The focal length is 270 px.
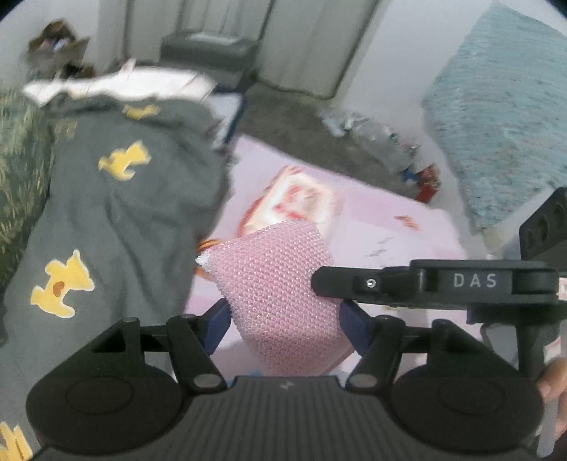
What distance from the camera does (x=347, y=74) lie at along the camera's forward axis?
174.1 cm

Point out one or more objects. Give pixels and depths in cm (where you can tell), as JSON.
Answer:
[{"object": "pink play mat", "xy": [389, 227], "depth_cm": 48.6}, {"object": "teal rug", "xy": [496, 117]}]

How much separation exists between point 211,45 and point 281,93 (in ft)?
2.546

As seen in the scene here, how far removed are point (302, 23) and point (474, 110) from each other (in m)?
1.372

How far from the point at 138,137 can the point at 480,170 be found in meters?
1.481

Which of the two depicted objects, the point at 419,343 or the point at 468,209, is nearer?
the point at 419,343

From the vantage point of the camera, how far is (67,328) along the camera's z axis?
165mm

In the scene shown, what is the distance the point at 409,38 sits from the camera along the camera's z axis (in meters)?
1.253

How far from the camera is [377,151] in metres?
1.609

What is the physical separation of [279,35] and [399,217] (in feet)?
6.270

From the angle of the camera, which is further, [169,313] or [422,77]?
[422,77]

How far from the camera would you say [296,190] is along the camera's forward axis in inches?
14.93

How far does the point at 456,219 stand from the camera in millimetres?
1269

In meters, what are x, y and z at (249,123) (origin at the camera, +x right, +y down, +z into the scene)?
(-0.207, -0.706, 1.460)

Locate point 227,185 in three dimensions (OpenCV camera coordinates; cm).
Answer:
(-8.1, -8.0, 36.6)

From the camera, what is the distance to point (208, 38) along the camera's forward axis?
1233 mm

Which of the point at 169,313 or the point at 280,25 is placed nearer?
the point at 169,313

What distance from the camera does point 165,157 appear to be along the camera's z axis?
12.22 inches
